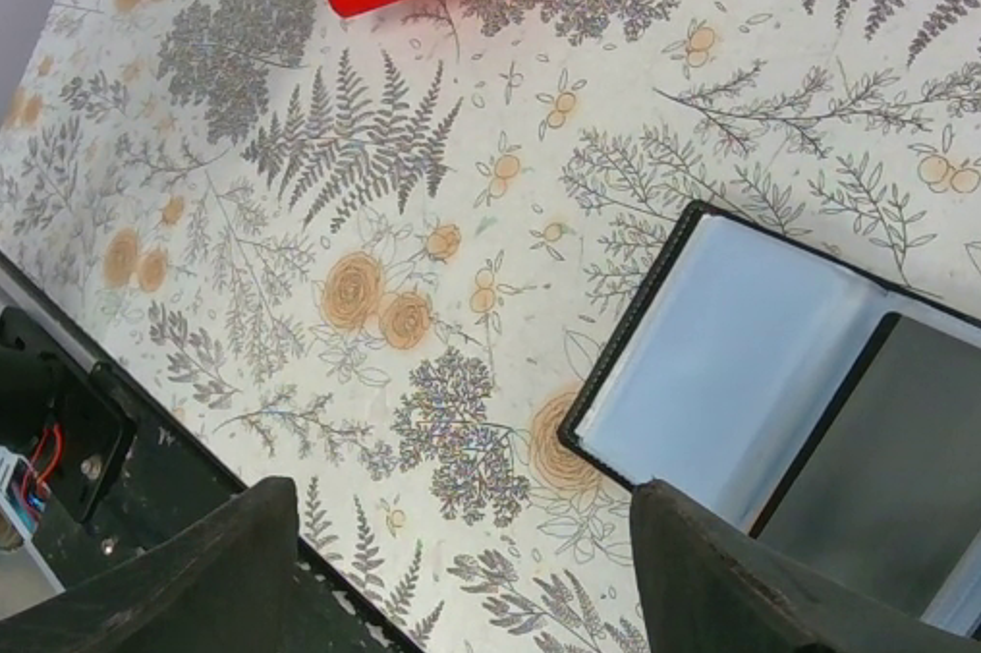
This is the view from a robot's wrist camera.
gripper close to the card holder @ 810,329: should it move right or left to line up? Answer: Right
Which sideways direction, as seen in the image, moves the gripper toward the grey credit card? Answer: Right
